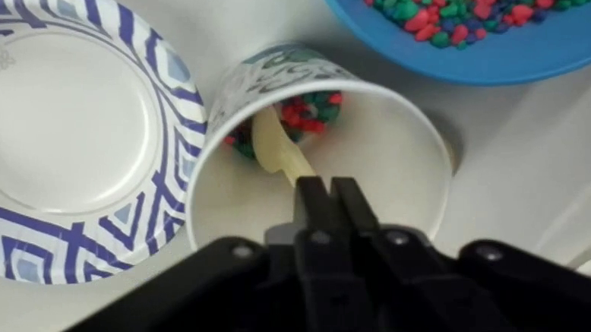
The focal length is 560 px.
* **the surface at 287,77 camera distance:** 20.7 cm.
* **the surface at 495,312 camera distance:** 10.0 cm.
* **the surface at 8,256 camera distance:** 26.4 cm.
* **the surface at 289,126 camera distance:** 28.0 cm.
